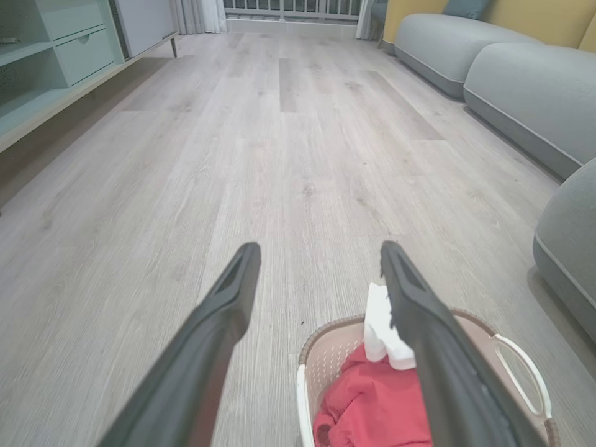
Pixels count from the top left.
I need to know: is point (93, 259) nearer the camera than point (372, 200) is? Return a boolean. true
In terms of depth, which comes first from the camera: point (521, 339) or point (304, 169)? point (521, 339)
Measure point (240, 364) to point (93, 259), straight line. about 47 cm
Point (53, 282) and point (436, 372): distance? about 88 cm
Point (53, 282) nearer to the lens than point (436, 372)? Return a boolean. false
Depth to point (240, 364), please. about 57 cm
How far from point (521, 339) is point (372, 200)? about 53 cm
